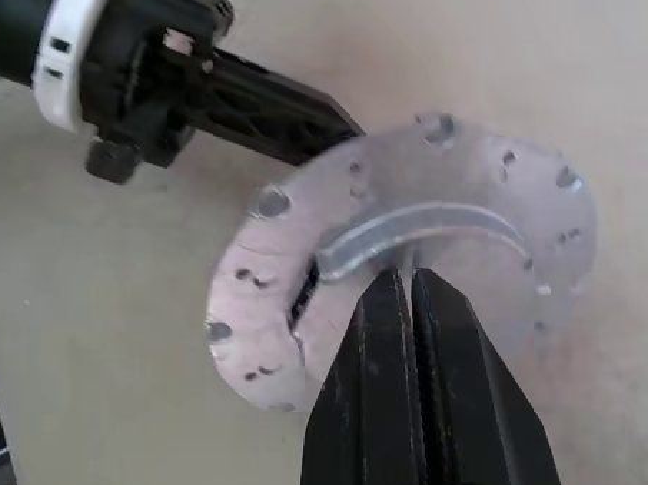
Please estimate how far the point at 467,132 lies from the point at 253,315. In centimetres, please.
5.6

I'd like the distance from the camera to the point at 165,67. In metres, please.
0.183

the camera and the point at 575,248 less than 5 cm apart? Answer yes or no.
No.

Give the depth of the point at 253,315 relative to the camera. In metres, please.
0.116

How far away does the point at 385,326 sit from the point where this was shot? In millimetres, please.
78

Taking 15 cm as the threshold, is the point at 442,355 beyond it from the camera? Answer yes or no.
No.

